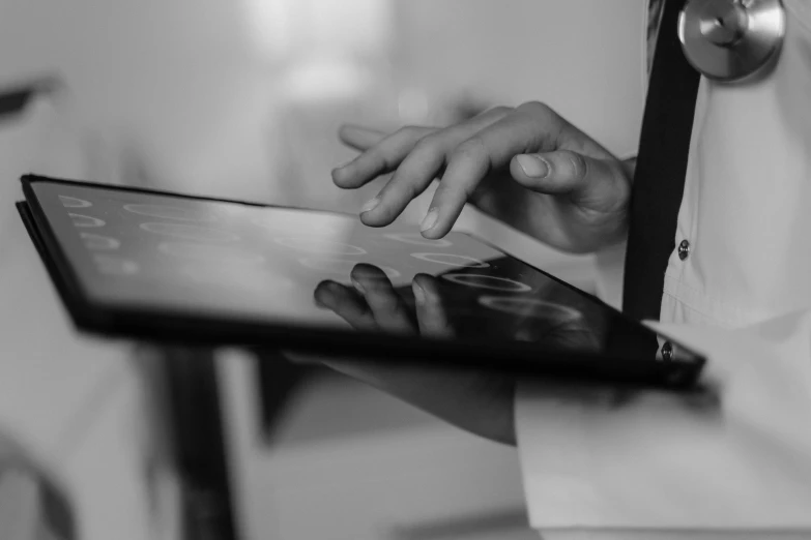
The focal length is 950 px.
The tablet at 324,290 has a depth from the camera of 369 millimetres.
